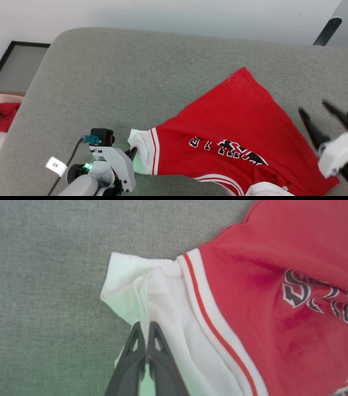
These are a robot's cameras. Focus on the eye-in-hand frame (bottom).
Which sits in front relative to the camera, the spot at (175, 386) or the spot at (60, 360)? Answer: spot at (175, 386)
what is distance between the spot at (14, 384) and the spot at (175, 386)
Measure in cm. Number only. Answer: 10.3
Okay, the spot at (333, 304) versus the spot at (8, 355): which one's closer to the camera? Answer: spot at (8, 355)
Tell me how far into the scene the spot at (14, 384) sits, measured from the camera. Measure in cm. Number only. Answer: 9.2
How far is the spot at (266, 236) from where the picture was taken? Measure in cm. Number only. Answer: 16.5
Depth to the spot at (228, 291), please. Measure in cm. Number only. Answer: 13.5
